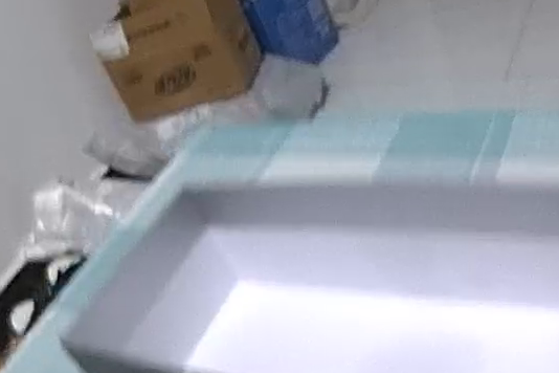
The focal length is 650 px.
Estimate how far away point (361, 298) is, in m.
0.281
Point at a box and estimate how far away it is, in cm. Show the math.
Position in the image: (180, 46)
Opposite edges: (110, 77), (246, 19)
Size in pixels = sqrt((246 - 110)^2 + (77 - 19)^2) = 148 px
Real size: about 28.9 cm
Distance = focal length * real size / size in pixels = 650 * 28.9 / 148 = 126.9 cm
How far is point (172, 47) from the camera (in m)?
1.157
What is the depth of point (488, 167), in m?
0.318
